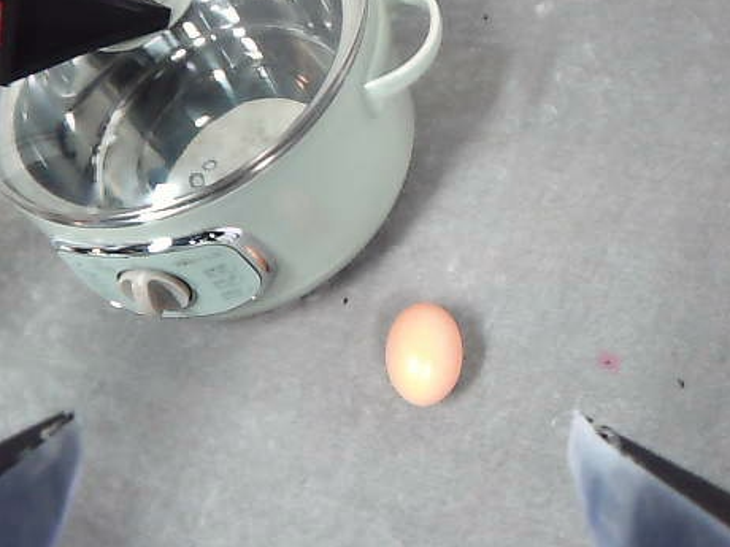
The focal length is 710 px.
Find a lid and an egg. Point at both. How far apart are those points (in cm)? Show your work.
Lid: pixel (140, 129), depth ≈ 50.6 cm
Egg: pixel (426, 340), depth ≈ 38.7 cm
Gap in the image plane ≈ 23.5 cm
Depth gap = 50.6 - 38.7 = 11.9 cm
Distance = √(gap in the image plane² + depth gap²) = √(23.5² + 11.9²) = 26.3 cm
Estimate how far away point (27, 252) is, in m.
0.546
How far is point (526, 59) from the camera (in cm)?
49.8
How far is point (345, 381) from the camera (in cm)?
43.0
